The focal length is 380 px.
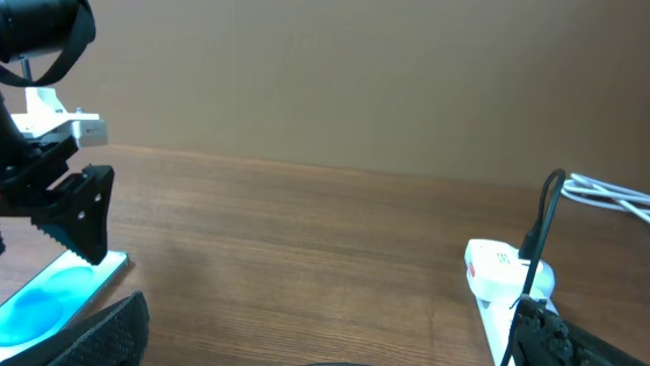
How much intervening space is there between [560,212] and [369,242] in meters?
0.31

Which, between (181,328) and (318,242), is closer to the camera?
(181,328)

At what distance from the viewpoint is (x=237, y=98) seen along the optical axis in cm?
61.5

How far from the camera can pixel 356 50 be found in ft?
1.83

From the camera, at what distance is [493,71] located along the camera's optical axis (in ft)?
1.79

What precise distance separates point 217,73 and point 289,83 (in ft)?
0.39

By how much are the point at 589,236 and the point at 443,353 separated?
319 mm

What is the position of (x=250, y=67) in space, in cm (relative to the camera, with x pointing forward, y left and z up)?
(59.0, 11.7, 18.0)

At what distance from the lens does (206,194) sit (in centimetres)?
53.1

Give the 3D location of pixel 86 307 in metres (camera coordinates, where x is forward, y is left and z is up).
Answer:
(0.332, 0.209, -0.109)

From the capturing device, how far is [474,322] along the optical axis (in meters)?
0.35

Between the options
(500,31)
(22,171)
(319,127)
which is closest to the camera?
(22,171)

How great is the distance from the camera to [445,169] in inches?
24.47

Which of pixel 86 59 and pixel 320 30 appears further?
pixel 86 59

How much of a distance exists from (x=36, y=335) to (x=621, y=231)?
670 mm

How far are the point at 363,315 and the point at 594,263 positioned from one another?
302mm

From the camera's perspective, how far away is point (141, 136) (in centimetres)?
66.9

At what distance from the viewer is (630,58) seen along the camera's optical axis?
0.51m

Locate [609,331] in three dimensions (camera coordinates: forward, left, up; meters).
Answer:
(0.344, -0.265, -0.138)

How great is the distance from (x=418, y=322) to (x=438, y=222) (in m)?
0.19

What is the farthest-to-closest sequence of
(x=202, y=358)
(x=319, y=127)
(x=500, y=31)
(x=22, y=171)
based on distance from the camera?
(x=319, y=127) → (x=500, y=31) → (x=202, y=358) → (x=22, y=171)

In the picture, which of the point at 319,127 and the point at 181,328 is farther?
the point at 319,127

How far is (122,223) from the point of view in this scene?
1.489 feet
